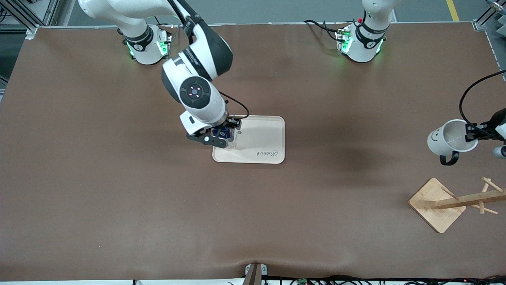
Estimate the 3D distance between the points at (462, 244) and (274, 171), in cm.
74.5
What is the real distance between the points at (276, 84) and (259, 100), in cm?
11.8
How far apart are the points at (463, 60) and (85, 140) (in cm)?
180.9
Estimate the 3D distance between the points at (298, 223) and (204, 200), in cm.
38.4
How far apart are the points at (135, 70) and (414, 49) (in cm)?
138.2
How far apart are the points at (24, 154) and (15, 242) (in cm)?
36.6
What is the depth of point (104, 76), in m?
1.265
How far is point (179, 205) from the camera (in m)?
1.043
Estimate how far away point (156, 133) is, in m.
1.155
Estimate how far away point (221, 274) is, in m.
0.938
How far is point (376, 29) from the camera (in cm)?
107.7
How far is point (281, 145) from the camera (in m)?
1.119
